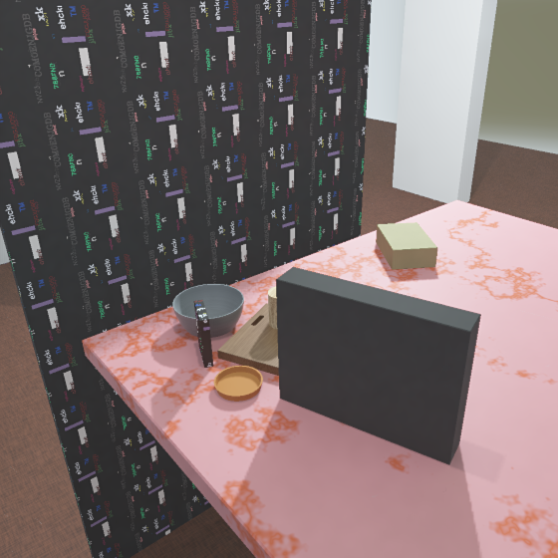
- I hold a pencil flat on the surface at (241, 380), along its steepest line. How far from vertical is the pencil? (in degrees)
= 90
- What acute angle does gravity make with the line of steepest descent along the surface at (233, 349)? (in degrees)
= 88
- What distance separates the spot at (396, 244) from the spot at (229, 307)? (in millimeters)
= 327
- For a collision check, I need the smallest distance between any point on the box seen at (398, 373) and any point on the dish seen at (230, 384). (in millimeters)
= 27
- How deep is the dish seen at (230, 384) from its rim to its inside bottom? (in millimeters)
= 8
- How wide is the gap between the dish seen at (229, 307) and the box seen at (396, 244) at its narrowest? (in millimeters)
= 293
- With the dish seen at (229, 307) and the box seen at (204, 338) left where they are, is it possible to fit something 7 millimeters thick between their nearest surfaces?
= no
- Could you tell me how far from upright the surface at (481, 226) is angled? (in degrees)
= 90
